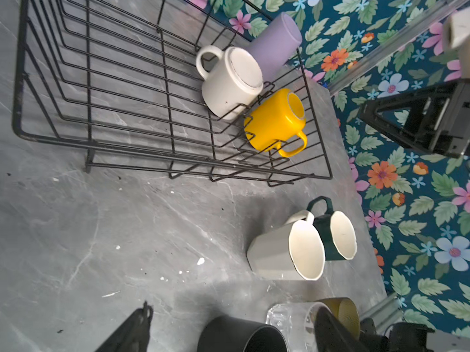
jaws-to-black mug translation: Right by 1.1 cm, down by 16.7 cm, forward by 8.6 cm.
